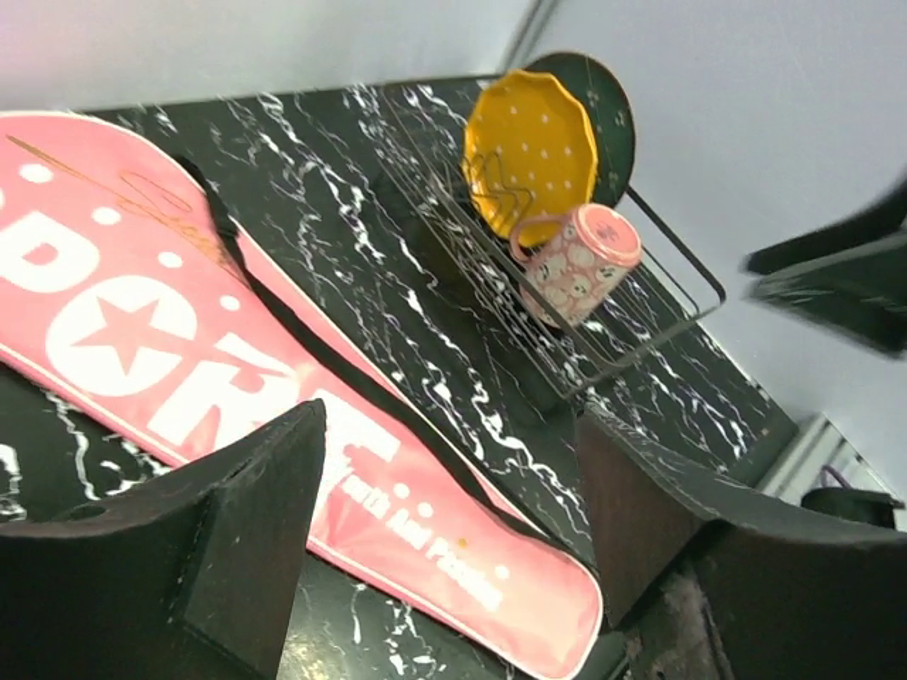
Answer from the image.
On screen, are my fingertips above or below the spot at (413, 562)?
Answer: In the picture, the fingertips are above the spot at (413, 562).
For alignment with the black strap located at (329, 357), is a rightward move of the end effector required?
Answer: no
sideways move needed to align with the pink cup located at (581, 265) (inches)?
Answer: It comes to 5.0 in right.
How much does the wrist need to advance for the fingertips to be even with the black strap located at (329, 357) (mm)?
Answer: It's 224 mm.
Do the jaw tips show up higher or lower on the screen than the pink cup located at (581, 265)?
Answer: In the picture, the jaw tips appear lower than the pink cup located at (581, 265).
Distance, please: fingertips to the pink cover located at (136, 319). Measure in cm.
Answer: The gap is 38.6 cm.
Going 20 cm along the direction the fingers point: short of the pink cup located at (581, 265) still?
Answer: yes
